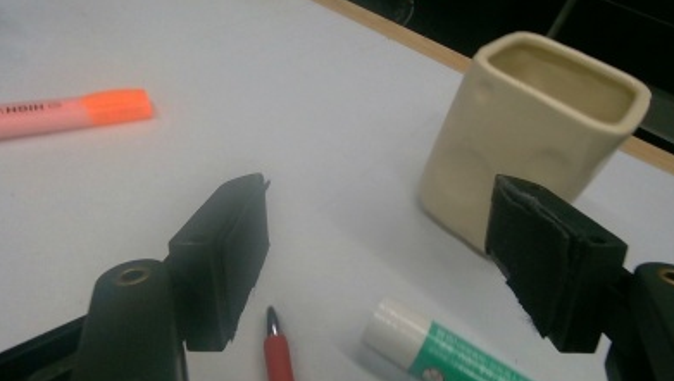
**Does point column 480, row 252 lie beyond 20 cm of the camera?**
Yes

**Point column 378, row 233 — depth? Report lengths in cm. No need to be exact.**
24 cm, roughly.

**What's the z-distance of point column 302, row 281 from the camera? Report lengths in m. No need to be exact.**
0.21 m from the camera.

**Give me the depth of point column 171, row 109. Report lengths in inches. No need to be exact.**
That's 11 in.

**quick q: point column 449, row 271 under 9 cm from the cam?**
No

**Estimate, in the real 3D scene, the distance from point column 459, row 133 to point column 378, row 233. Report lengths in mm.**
My estimate is 79 mm.

